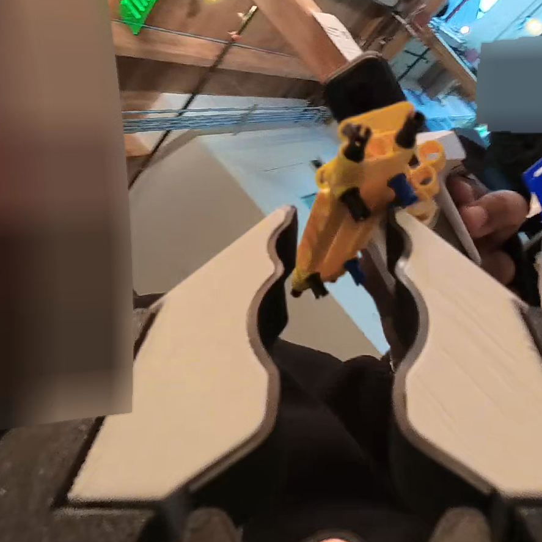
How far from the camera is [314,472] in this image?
13.05 inches

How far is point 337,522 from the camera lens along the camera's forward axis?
313 millimetres

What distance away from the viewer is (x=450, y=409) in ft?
0.236

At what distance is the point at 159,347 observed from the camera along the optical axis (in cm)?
9.0

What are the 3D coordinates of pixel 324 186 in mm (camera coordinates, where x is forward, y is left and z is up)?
(128, -15, 23)

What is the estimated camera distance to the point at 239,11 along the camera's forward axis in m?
4.591

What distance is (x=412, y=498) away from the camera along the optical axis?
2.96 inches

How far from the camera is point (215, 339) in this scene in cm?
9.0

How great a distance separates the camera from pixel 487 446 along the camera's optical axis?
2.59 inches

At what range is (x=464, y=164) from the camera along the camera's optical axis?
0.229 metres
